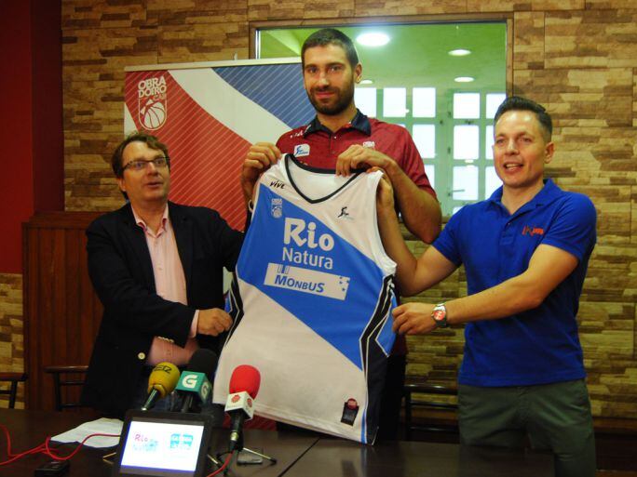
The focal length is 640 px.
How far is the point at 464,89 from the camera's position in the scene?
3964 mm

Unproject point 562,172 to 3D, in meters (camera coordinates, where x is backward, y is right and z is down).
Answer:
(-3.79, 1.46, -0.40)

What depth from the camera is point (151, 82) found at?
3585 mm

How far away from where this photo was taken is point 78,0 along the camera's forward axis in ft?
14.3

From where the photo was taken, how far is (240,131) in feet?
11.2

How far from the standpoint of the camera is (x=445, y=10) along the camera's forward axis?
390cm

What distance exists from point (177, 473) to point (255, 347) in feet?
1.83

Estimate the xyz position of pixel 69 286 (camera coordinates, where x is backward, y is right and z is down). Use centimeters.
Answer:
(-364, -142, 28)

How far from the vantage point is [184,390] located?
4.97 ft

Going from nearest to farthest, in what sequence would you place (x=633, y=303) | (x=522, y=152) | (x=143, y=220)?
(x=522, y=152)
(x=143, y=220)
(x=633, y=303)

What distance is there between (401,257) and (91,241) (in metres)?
1.19

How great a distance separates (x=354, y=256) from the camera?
1992 millimetres

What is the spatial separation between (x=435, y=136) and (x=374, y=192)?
2.14 meters

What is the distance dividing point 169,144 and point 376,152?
181 cm

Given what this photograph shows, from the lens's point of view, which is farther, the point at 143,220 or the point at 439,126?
the point at 439,126

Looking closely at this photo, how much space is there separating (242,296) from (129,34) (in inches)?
113

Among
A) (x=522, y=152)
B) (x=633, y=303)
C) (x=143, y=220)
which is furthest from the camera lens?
(x=633, y=303)

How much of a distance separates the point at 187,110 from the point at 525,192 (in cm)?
211

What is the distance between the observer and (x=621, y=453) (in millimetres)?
3664

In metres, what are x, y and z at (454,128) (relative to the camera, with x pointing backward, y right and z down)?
(-4.00, 0.85, -0.69)

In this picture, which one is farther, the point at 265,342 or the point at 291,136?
the point at 291,136

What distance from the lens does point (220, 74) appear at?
3473 millimetres

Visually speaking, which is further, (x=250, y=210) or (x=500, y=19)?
(x=500, y=19)
